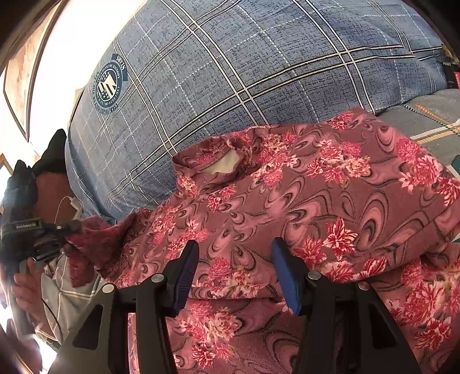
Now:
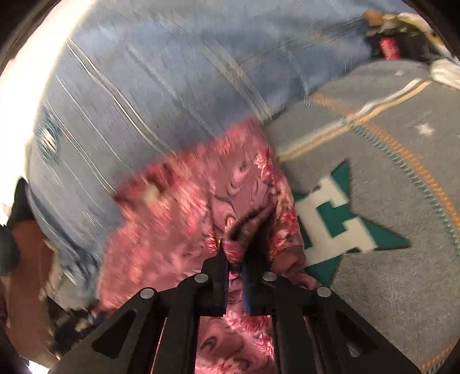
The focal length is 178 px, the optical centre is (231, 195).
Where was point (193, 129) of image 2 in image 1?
[298, 101]
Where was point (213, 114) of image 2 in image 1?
[322, 91]
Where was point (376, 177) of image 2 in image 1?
out of view
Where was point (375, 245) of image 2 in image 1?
out of view
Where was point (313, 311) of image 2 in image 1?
on the gripper
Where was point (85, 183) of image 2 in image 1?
[141, 139]
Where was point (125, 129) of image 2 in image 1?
[215, 82]
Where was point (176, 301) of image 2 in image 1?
on the gripper
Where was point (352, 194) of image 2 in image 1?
out of view
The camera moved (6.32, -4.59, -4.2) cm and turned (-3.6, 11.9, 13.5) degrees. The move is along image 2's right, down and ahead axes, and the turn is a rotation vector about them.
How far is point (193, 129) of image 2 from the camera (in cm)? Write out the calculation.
Same point in image 1: (298, 101)
Lens distortion: too large to triangulate
Estimated depth ≈ 22.4 cm
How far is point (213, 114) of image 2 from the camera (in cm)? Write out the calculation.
Same point in image 1: (322, 91)
Lens distortion: too large to triangulate
Estimated depth ≈ 21.0 cm
